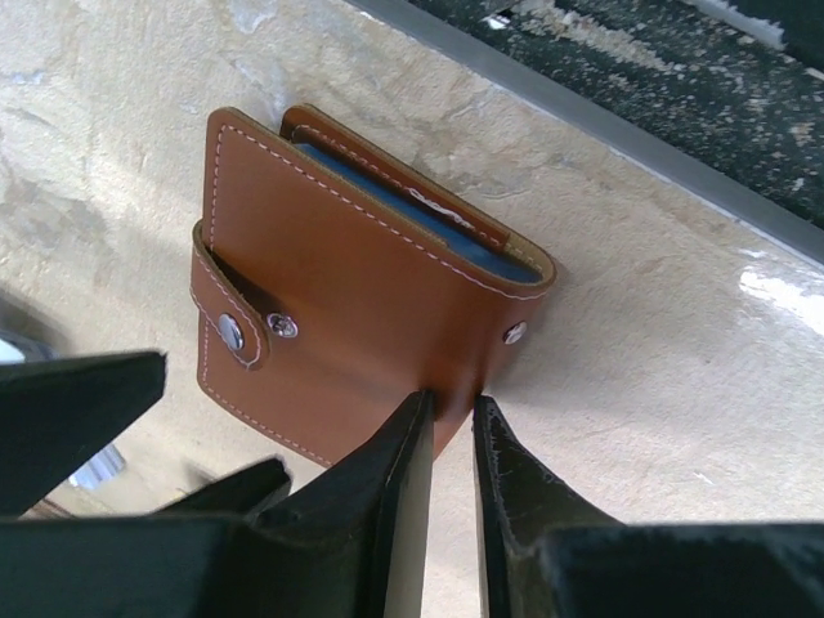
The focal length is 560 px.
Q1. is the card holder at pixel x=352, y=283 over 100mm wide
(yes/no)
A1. No.

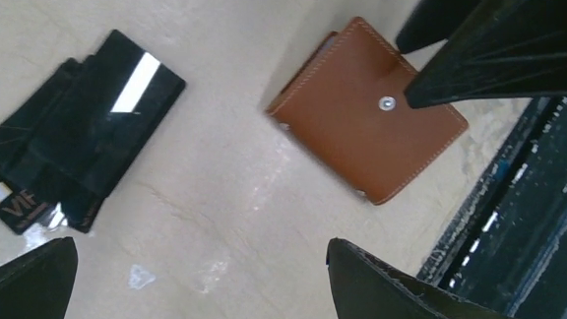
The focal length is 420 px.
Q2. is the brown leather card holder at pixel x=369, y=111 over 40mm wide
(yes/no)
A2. Yes.

